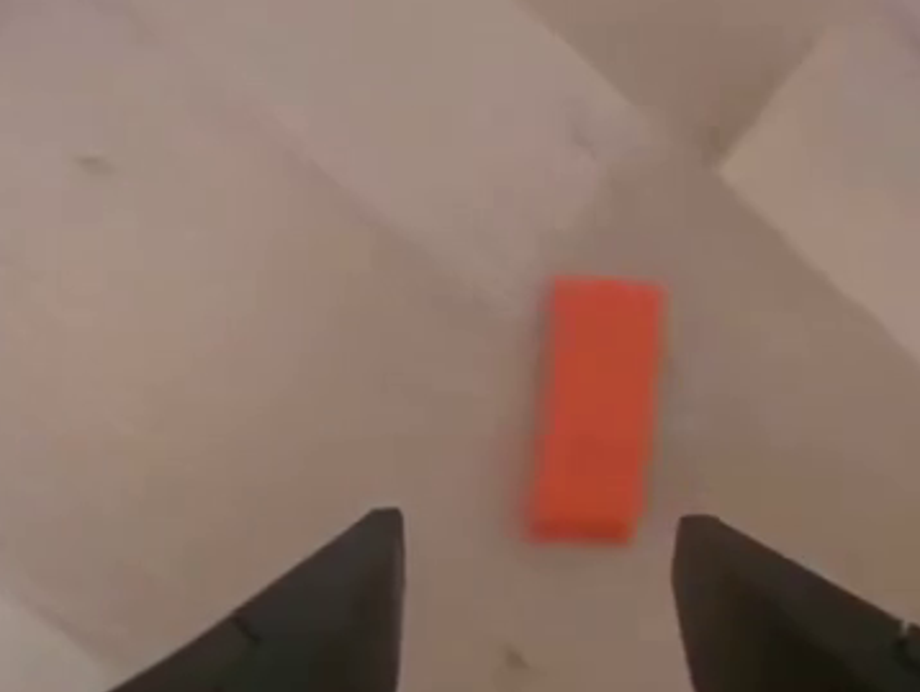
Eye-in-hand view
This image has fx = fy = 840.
Determine the physical width of the orange eraser. In inches, please. Tell me briefly. Answer: It's about 0.9 inches across.
The orange eraser — real length? In inches, please. Tell me briefly. Answer: Around 1.9 inches long.
What distance separates the orange eraser from the camera? In inches, please. Tell me briefly. Answer: About 6.1 inches from the camera.
